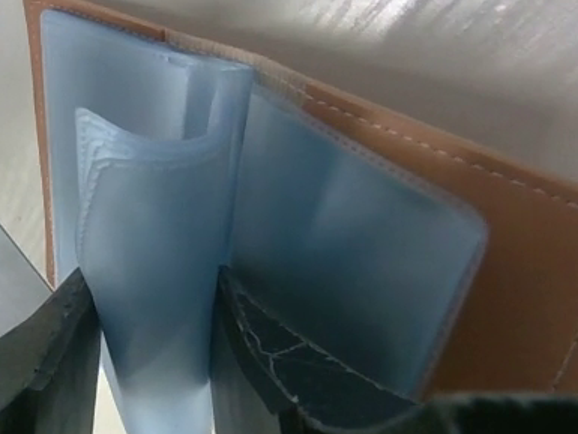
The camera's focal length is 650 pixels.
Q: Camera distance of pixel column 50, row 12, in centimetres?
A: 17.0 centimetres
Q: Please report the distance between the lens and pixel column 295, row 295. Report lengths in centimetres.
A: 15.6 centimetres
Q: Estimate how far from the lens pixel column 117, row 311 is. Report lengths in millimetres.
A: 138 millimetres
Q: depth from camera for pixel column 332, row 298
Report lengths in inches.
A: 6.0 inches
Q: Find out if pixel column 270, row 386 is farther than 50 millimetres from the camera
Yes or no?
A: yes
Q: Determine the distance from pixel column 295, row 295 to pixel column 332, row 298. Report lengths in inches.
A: 0.4 inches
